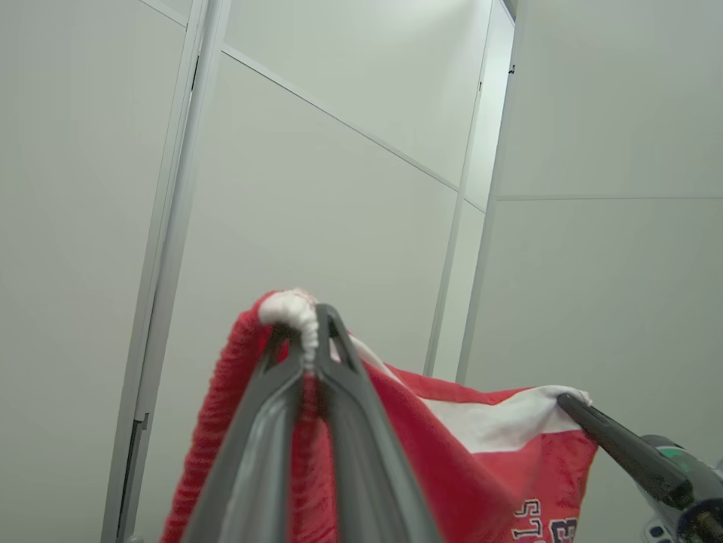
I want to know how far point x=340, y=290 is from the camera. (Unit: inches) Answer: Approx. 40.5in
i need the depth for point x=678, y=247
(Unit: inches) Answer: Approx. 31.5in
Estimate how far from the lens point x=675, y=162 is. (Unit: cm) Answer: Approx. 82.3cm
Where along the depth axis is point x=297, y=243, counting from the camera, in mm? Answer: Approx. 901mm
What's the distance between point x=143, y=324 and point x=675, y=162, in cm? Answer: Approx. 111.8cm
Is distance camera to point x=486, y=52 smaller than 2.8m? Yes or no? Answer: Yes
